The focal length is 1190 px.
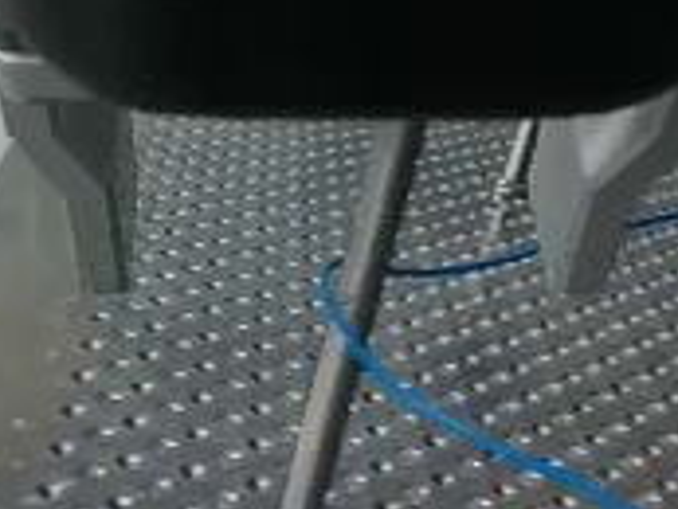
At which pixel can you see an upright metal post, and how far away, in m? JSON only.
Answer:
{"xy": [327, 432], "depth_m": 0.312}

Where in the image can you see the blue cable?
(503,452)

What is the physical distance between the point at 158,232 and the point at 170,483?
0.531 feet

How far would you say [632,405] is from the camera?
0.460 m

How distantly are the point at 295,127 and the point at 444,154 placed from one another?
0.083m

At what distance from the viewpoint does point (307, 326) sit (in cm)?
45.6

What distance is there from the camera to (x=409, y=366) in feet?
1.466

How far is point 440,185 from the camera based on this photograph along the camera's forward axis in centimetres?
61.5

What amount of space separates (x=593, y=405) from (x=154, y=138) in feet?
0.836

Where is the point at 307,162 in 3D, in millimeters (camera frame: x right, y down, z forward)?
(-16, -47, 603)

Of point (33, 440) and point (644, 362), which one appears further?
point (644, 362)

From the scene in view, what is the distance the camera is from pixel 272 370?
1.386 ft

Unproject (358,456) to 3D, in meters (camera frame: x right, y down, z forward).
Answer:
(0.006, 0.065, 0.389)

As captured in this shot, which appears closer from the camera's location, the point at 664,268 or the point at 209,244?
the point at 209,244

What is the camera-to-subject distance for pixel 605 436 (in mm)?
436

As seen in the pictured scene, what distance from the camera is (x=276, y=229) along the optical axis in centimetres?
52.6

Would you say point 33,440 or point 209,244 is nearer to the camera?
point 33,440

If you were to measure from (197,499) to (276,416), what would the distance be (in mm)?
54

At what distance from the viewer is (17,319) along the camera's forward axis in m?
0.413
